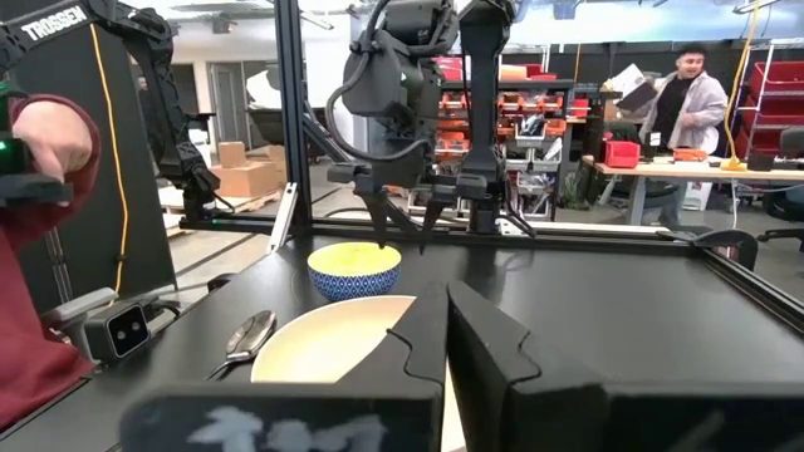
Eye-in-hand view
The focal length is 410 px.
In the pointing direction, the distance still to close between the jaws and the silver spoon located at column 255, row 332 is 27 centimetres.
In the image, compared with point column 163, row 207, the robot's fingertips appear lower.
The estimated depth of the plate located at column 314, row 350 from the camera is 38 centimetres.
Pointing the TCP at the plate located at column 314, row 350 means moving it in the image down.
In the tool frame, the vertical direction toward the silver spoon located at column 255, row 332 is down.
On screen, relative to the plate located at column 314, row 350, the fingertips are higher.
